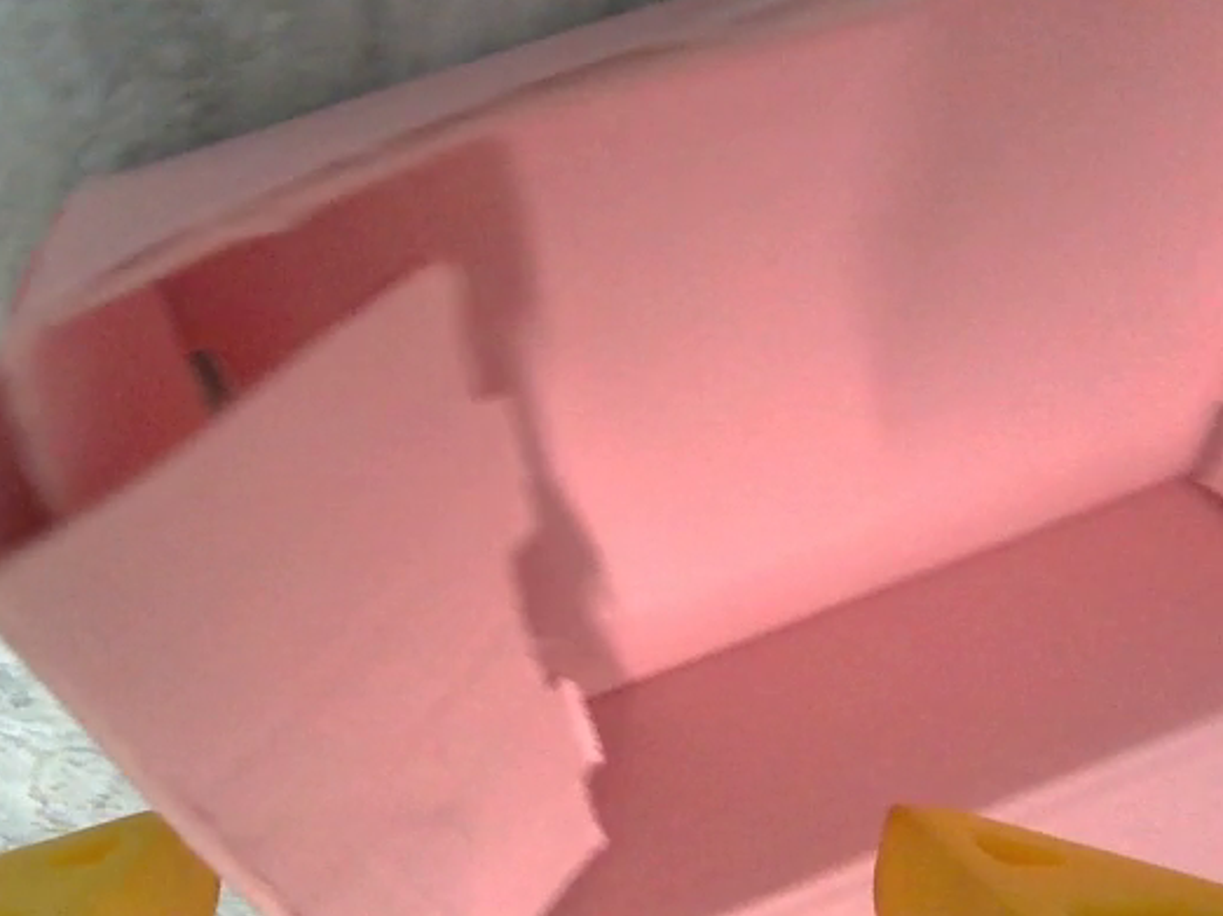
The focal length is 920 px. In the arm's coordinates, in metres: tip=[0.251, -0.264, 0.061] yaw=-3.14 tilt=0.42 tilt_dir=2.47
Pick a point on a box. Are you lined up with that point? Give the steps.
Box: pixel (568, 472)
Spot straight below the gripper: (502, 756)
Gap right in the image ~ 0.017 m
Gap up in the image ~ 0.016 m
Image right, in the arm's axes = (cos(yaw), sin(yaw)) = (cos(-3.14), sin(-3.14)) = (-1.000, -0.002)
Image up, in the arm's axes = (-sin(yaw), cos(yaw)) = (0.002, -1.000)
Move = gap right * image right + gap up * image up = 0.017 * (-1.000, -0.002) + 0.016 * (0.002, -1.000) = (-0.017, -0.016) m
New position = tip + move = (0.251, -0.264) + (-0.017, -0.016) = (0.234, -0.280) m
Length of the move = sqrt((-0.017)**2 + (-0.016)**2) = 0.023 m
Lined up (within 0.02 m)? 0.023 >= 0.02, so no
